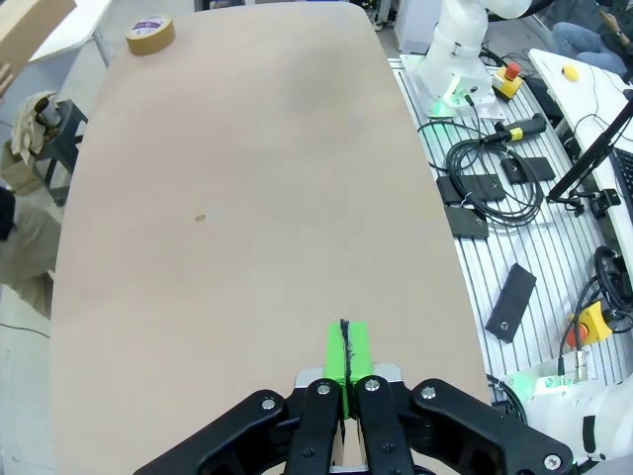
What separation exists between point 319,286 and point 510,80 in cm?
79.7

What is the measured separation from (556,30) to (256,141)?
2.668m

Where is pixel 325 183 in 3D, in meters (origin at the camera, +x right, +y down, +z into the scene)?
(0.020, -0.083, 0.521)

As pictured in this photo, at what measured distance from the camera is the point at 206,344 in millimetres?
420

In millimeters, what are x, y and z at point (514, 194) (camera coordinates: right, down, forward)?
(453, -102, 710)

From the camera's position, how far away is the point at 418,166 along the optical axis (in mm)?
546

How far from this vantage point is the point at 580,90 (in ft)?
2.671

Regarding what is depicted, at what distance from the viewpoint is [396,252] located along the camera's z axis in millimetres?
480

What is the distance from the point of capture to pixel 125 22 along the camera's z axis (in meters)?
2.167

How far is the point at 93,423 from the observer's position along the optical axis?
0.364m

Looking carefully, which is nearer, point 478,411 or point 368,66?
point 478,411

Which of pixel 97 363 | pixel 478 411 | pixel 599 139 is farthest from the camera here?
pixel 599 139

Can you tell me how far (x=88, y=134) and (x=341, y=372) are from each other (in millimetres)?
656

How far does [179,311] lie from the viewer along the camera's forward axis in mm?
435

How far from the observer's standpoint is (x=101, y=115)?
573mm

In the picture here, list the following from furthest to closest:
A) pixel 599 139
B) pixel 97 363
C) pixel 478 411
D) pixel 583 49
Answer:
1. pixel 583 49
2. pixel 599 139
3. pixel 97 363
4. pixel 478 411

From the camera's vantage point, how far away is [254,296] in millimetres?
448

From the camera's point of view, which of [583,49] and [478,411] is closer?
[478,411]

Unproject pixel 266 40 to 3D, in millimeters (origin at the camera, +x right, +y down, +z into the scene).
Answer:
(-95, -419, 668)

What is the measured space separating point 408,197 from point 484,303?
0.887 feet

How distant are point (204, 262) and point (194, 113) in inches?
11.01

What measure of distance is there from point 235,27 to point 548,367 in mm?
955

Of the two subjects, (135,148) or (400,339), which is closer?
(400,339)
